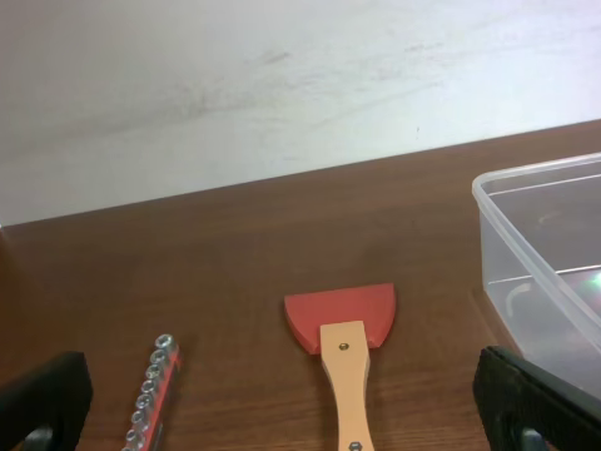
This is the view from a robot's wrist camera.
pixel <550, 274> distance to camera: 21 centimeters.
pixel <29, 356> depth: 37 centimeters.
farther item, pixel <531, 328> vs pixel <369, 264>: Pixel <369, 264>.
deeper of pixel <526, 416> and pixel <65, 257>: Pixel <65, 257>.
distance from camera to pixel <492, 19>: 53 centimeters.
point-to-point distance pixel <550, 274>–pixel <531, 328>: 7 centimeters.
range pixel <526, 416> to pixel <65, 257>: 57 centimeters.
